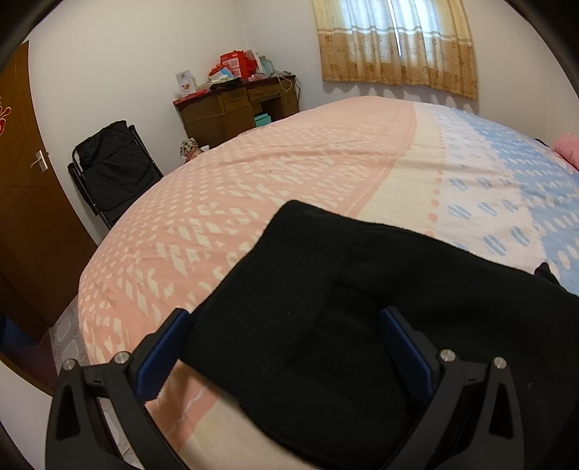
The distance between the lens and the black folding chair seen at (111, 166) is 43.7 in.
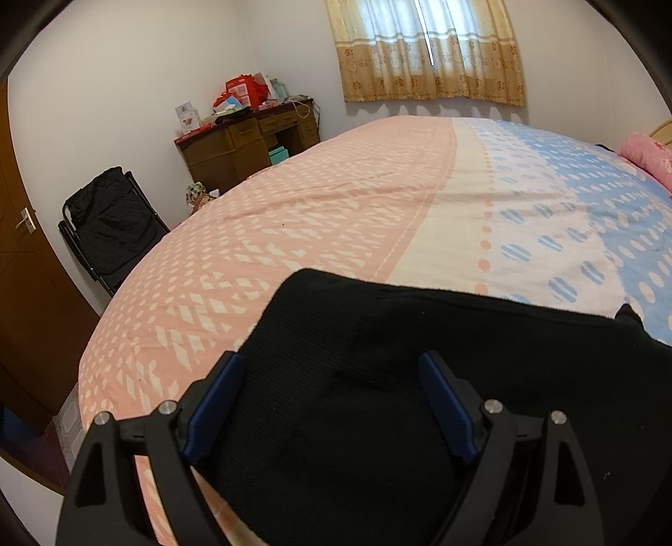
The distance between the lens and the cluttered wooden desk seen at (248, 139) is 58.4 in.
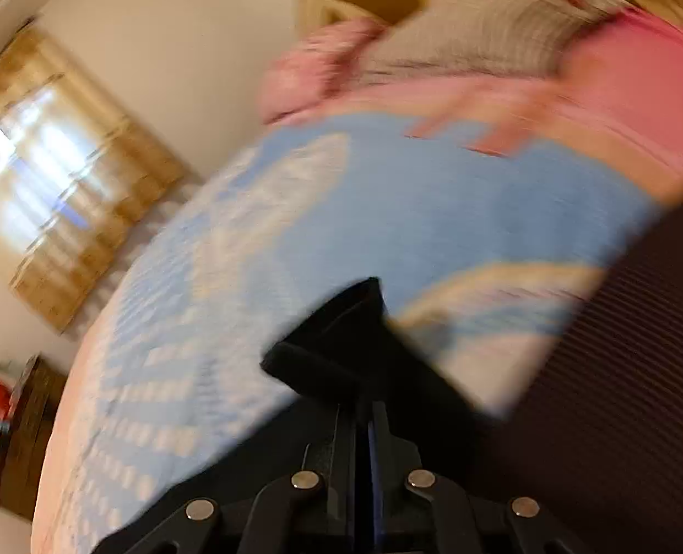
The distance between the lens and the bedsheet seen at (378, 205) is 14.1 in.
